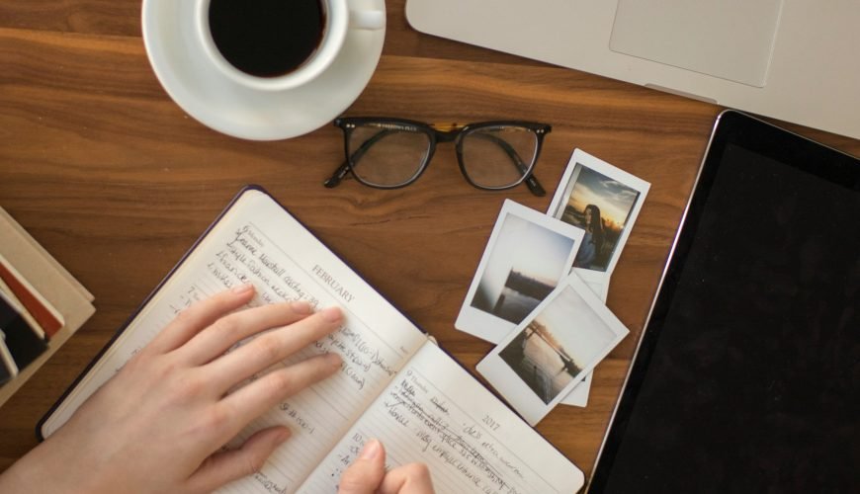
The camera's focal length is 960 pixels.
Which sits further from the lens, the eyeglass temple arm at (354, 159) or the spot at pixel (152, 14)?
eyeglass temple arm at (354, 159)
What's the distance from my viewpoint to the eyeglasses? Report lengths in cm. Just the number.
62.0
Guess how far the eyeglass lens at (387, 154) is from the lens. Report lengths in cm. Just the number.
61.7
